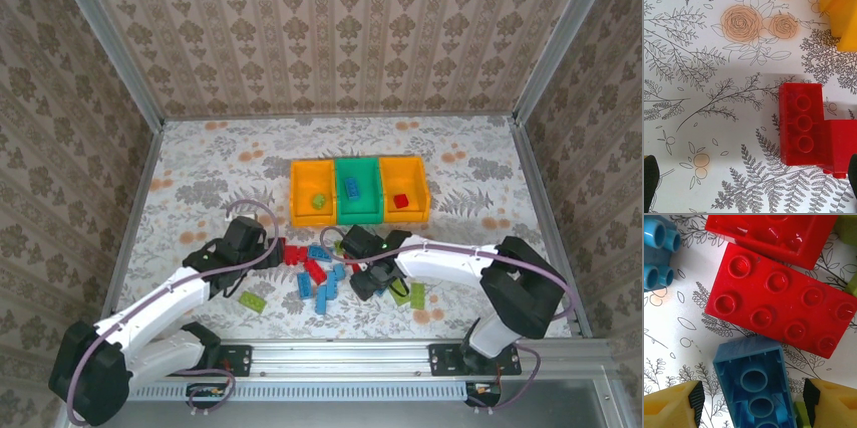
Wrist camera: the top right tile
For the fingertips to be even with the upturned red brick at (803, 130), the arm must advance 6 cm.
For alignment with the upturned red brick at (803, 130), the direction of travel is right.
